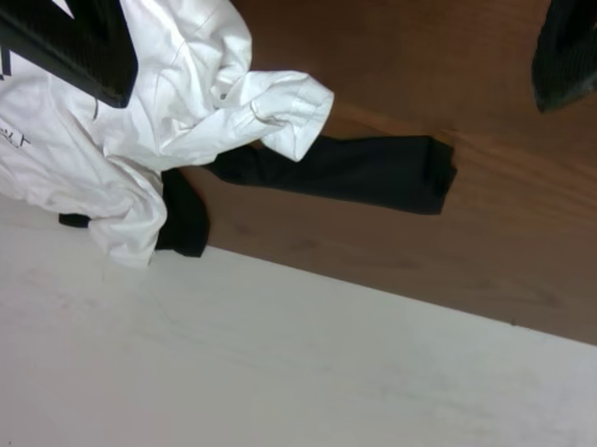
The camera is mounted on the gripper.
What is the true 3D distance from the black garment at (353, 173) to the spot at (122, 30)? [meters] 0.278 m.
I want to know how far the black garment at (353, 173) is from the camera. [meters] 0.358 m.
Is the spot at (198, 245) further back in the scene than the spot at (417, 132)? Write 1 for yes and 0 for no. 1
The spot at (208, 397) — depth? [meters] 0.532 m.
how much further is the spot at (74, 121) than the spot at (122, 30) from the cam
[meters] 0.275 m.
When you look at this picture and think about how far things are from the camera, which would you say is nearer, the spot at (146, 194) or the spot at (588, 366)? The spot at (146, 194).
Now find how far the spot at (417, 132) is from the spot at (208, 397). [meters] 0.424 m.
